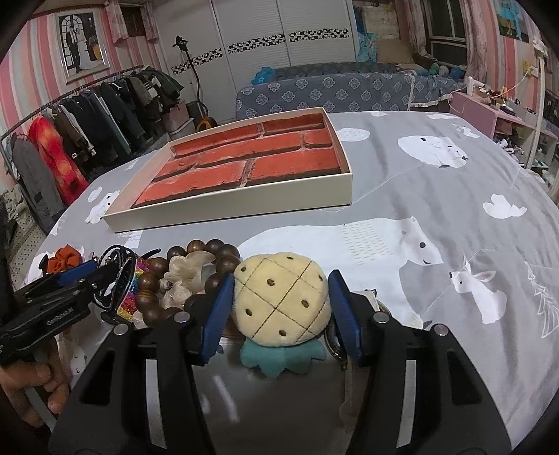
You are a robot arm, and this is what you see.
How much further away from here is point <292, 249> than point <284, 401>? approximately 3.2 inches
Point <400, 190> — depth? approximately 7.5 inches
How far are point <253, 354> and point <400, 190> from each other? approximately 7.6 inches
What's the camera depth reading for point <427, 254>? approximately 5.2 inches
